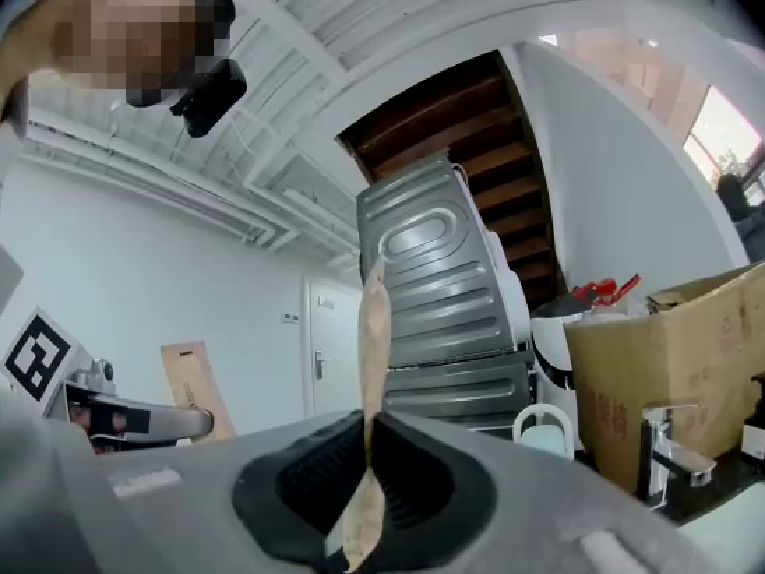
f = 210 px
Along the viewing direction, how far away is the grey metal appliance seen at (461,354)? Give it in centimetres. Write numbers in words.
sixty centimetres
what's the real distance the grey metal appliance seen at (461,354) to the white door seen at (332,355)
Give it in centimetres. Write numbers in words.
two hundred twenty centimetres
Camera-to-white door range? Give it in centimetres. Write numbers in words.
two hundred sixty-two centimetres
